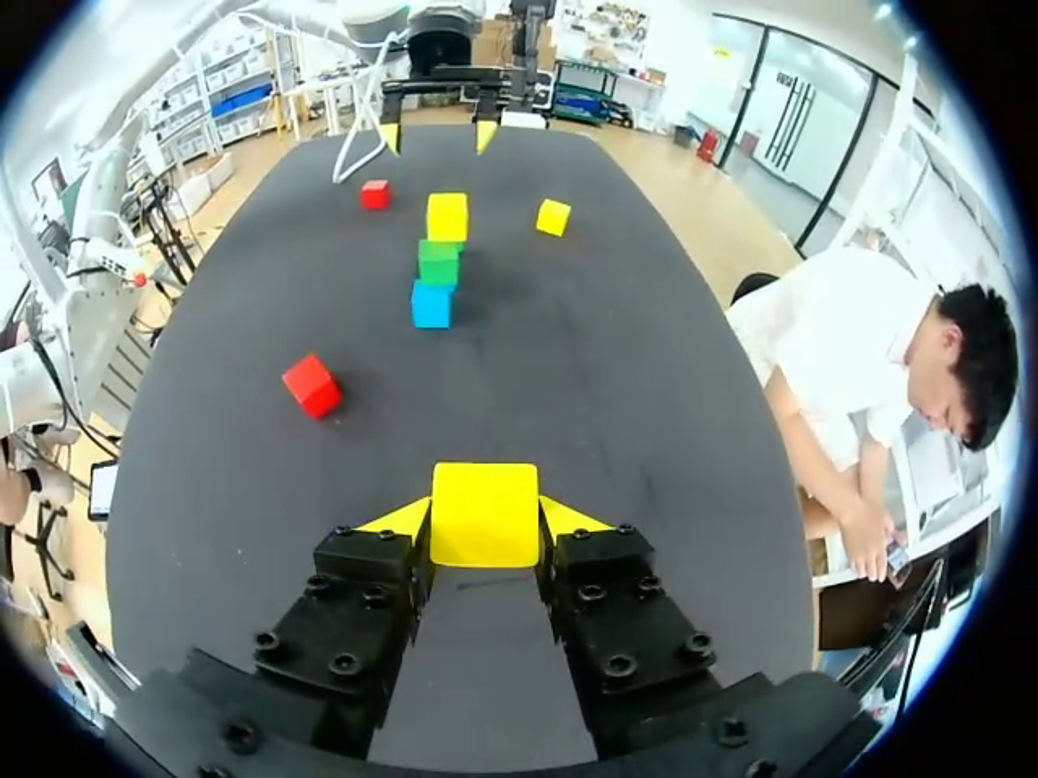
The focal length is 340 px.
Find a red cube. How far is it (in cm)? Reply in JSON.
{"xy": [308, 380], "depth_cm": 21.7}
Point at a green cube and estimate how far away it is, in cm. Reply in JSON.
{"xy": [438, 258], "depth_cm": 25.0}
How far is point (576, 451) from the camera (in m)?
0.240
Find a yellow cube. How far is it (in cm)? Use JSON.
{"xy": [448, 206], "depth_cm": 24.2}
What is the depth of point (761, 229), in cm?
224.0
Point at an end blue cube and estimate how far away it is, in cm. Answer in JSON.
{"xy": [430, 299], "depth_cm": 26.7}
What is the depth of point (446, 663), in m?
0.154
